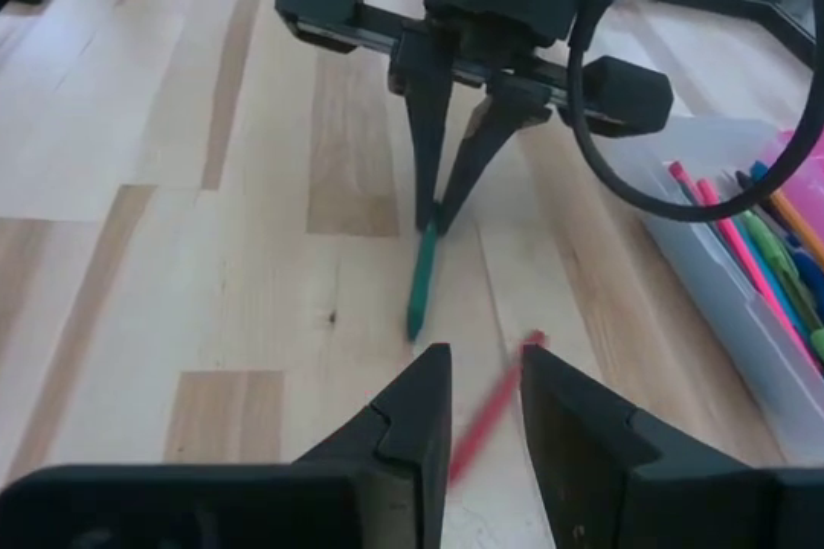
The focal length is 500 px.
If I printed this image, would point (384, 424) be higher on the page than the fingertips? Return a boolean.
false
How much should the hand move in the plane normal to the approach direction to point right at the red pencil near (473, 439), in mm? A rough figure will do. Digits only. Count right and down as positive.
(3, 72)
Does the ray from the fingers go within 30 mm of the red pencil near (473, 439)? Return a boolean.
false
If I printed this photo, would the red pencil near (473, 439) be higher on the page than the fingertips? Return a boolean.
false
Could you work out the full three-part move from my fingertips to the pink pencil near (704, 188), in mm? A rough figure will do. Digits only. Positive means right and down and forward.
(157, 0, 217)
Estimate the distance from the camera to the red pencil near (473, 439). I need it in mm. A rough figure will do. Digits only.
195
